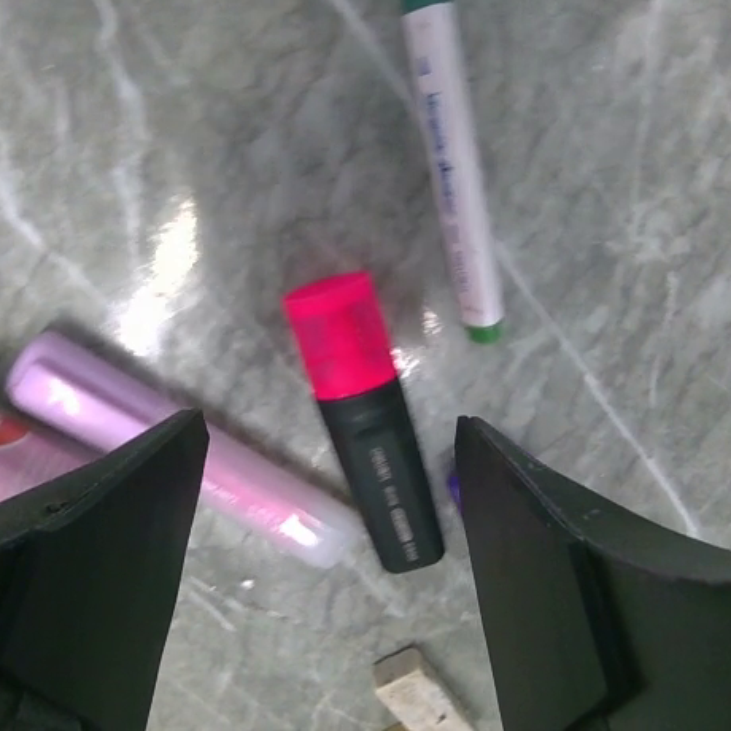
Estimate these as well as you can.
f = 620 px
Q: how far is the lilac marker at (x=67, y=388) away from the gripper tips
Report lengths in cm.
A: 8.0
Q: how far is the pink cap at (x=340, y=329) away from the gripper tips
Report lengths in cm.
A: 3.6
